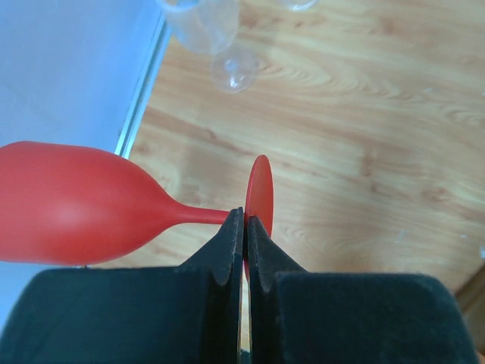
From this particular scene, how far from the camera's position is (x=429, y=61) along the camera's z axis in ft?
1.204

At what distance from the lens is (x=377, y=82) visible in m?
0.378

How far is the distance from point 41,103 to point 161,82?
158 mm

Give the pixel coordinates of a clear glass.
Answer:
(204, 23)

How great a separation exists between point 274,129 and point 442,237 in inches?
9.71

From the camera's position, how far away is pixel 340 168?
0.381m

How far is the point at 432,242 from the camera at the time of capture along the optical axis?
14.00 inches

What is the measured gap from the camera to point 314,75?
0.393m

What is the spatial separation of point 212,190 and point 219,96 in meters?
0.134

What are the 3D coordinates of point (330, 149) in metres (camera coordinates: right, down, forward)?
(0.109, -0.046, 0.385)

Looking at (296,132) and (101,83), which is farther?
(101,83)

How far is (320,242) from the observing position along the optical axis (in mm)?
381

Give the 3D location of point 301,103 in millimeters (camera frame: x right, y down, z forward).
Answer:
(72, -108, 395)

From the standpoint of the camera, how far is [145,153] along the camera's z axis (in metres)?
0.435

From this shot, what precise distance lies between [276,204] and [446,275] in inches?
8.69

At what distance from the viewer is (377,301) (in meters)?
0.032

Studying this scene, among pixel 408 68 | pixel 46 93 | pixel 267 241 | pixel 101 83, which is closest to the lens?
pixel 267 241

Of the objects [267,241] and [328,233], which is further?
[328,233]

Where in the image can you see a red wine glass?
[68,204]
